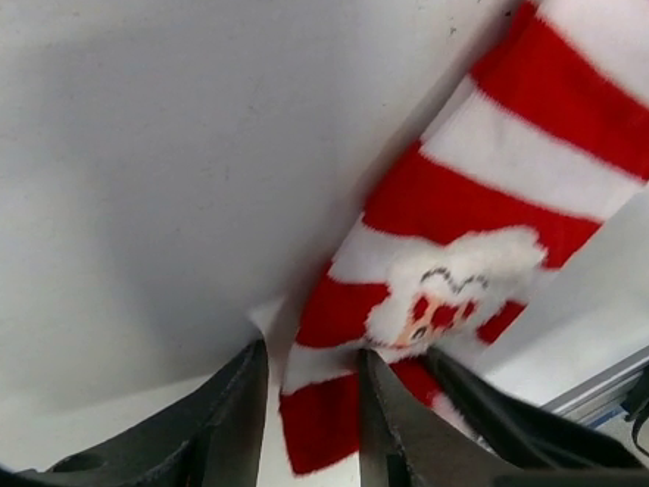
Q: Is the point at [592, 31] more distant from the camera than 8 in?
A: no
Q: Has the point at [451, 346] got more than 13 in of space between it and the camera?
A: no
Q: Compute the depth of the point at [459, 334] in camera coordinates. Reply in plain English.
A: Estimated at 6.7 in.
